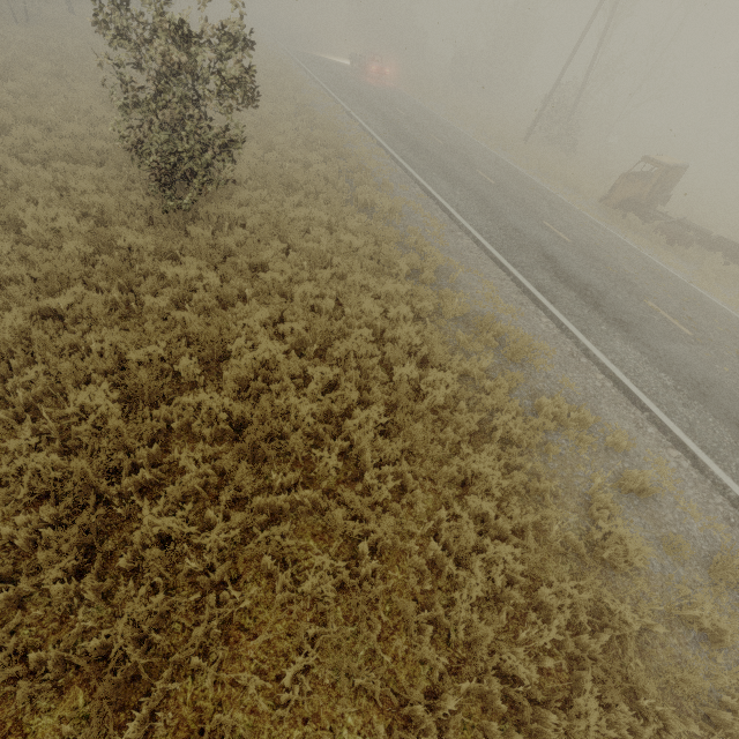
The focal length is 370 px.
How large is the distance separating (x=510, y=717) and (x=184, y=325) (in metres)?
7.38

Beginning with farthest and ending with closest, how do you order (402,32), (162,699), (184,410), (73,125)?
(402,32), (73,125), (184,410), (162,699)

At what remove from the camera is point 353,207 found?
11531 mm

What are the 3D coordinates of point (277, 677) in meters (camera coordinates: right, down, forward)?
(-0.96, 3.23, 3.87)

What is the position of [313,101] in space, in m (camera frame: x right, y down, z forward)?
(-3.21, -15.39, 21.19)

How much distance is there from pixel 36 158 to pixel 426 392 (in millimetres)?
12143

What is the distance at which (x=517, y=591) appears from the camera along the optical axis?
453 centimetres

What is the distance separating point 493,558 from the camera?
4.89 m

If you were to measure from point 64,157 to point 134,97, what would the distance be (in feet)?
13.9

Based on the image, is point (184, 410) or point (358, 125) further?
point (358, 125)

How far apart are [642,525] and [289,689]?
5.60m

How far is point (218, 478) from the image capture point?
5.20m

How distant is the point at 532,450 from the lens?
645cm

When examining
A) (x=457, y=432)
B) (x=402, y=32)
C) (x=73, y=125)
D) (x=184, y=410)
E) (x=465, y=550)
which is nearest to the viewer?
(x=465, y=550)

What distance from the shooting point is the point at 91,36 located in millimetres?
19266

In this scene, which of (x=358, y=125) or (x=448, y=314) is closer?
(x=448, y=314)

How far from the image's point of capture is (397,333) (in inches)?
294

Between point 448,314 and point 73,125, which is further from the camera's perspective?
point 73,125

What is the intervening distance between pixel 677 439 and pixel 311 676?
7694 mm

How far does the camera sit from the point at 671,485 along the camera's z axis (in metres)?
6.41

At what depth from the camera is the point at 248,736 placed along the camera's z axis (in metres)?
3.44
